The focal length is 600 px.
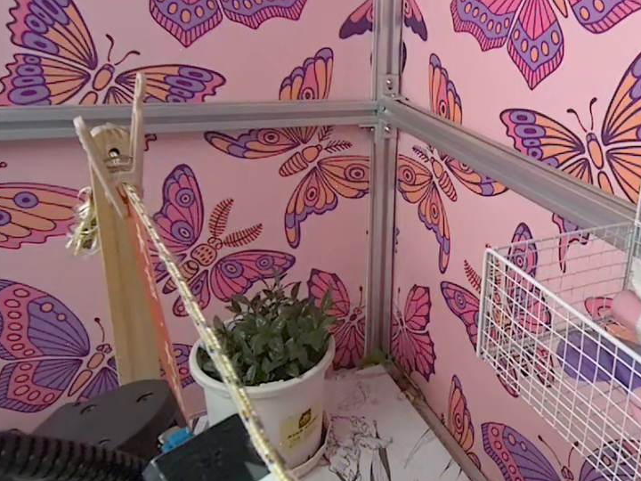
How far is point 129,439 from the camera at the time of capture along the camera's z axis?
0.848 ft

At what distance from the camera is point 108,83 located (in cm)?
80.6

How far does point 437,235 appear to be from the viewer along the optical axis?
33.11 inches

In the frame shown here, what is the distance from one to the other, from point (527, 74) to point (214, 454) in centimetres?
53.6

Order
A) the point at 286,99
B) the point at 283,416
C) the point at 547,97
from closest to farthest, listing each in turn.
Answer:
the point at 547,97, the point at 283,416, the point at 286,99

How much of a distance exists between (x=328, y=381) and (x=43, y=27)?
56.2cm

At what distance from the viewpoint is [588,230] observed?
1.707 feet

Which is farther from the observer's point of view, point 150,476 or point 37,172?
point 37,172

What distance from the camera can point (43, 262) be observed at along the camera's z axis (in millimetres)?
855

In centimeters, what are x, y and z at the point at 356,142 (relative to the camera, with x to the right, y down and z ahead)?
(6.2, -14.0, 93.0)

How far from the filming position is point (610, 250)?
521mm

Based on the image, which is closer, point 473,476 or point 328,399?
point 473,476

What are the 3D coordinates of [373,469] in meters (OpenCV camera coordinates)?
(0.075, 0.276, 0.798)

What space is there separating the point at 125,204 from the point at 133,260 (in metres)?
0.074

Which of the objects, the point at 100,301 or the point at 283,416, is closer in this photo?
the point at 283,416

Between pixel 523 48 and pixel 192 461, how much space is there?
552 millimetres

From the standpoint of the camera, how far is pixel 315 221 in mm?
955

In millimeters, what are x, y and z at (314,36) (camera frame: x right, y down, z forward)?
(1, -263, 855)

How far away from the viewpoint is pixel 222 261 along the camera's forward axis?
0.927 meters

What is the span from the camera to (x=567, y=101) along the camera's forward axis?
55.4 centimetres

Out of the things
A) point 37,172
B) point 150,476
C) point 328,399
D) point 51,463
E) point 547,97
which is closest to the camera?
point 150,476

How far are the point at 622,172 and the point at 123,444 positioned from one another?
43.5 centimetres

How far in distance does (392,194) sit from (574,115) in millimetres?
426
